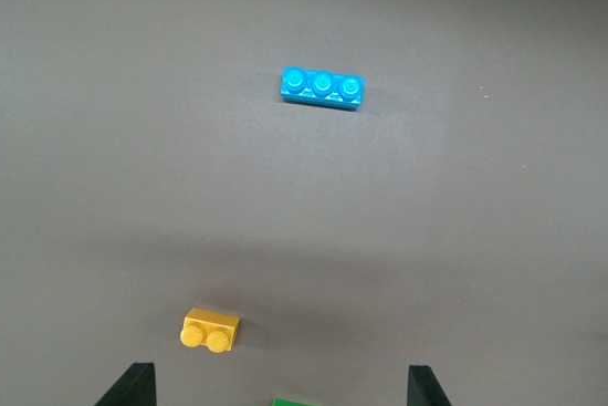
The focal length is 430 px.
Q: If a robot wrongly reported which side of the blue brick located at (x=321, y=86) the orange-yellow brick located at (x=210, y=331) is on, what did it report, right or left?
A: left B: right
A: B
Q: If someone pokes the right side of the orange-yellow brick located at (x=210, y=331) from the camera's perspective, does it slide closer or farther with respect to the blue brick located at (x=321, y=86)?
A: farther B: closer
A: A
